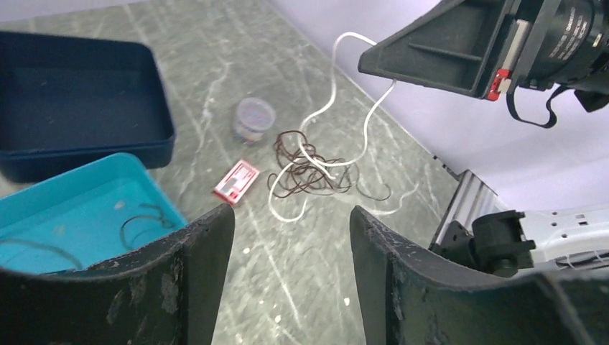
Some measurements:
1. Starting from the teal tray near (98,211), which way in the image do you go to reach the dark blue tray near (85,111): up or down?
up
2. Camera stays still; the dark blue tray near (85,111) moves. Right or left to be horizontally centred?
right
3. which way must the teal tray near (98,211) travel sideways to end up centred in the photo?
right
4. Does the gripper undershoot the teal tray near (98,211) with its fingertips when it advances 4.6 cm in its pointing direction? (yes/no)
yes
